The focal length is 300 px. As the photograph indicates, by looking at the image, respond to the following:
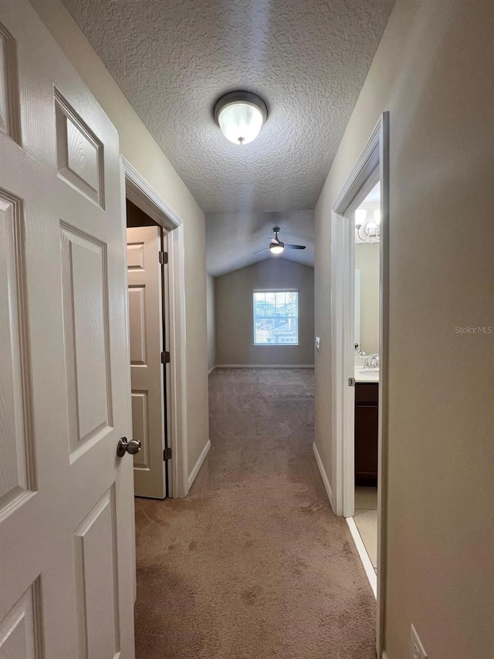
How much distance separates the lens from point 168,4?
94cm

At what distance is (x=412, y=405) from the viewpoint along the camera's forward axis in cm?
90

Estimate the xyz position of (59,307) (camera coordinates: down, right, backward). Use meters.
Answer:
(-0.05, -0.45, -0.71)

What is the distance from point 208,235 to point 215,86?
9.72ft

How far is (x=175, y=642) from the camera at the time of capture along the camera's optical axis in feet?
4.02

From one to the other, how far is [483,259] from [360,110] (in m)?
1.13

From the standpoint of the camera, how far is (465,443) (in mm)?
650

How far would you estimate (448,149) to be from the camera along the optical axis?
69 cm

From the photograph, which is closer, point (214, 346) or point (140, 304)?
point (140, 304)

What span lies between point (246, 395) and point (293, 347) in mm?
3014

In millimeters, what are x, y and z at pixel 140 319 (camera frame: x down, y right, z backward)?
(-73, -780, -2158)

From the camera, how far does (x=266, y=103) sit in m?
1.40

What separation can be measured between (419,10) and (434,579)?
4.96 ft

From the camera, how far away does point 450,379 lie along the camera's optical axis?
0.71 m

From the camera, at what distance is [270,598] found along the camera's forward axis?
1.41 meters

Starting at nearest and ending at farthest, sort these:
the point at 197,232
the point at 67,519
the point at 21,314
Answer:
the point at 21,314 < the point at 67,519 < the point at 197,232

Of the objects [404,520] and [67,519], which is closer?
[67,519]

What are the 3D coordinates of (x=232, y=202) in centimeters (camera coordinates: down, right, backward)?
(-114, -13, -266)

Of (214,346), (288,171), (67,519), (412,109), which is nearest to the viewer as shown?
(67,519)

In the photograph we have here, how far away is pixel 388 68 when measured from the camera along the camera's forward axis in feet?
3.33

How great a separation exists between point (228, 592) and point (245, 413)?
8.83 feet

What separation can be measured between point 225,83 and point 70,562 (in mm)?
1746
